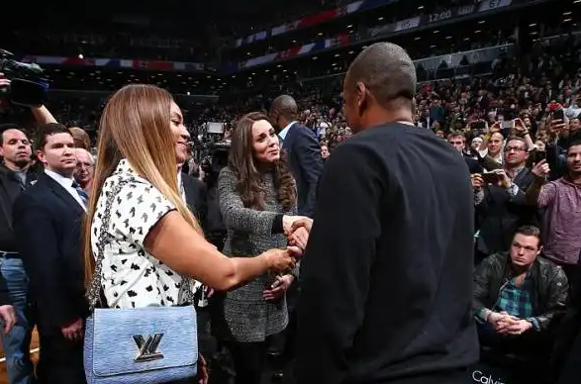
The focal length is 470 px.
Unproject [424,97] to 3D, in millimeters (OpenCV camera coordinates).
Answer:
(4421, -3108, 15667)

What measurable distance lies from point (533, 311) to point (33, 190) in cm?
265

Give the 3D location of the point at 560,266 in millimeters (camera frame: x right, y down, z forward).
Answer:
(1623, 451, 2783)

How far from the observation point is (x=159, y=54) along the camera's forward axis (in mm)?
31264

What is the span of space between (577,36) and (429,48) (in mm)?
7424

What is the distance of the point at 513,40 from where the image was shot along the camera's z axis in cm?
1712

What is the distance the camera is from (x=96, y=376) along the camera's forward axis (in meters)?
1.15

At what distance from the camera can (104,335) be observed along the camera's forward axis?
3.78ft

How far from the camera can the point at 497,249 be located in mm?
3207

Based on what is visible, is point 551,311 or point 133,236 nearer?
point 133,236

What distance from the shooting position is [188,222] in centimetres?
125

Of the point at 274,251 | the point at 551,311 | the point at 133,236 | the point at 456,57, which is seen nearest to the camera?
the point at 133,236

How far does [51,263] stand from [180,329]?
3.44 feet

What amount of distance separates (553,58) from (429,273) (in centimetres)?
1494

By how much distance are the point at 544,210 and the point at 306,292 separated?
8.70 ft

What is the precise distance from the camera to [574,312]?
1503mm

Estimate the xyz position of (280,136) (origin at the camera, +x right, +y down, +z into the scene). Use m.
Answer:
(-0.07, -0.38, 3.26)

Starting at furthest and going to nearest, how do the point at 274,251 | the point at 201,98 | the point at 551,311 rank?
the point at 201,98
the point at 551,311
the point at 274,251

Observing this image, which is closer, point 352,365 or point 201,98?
point 352,365

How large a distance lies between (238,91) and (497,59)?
62.7ft

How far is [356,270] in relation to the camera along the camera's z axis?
0.95 m

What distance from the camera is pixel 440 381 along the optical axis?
101 cm

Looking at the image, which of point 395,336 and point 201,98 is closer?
point 395,336
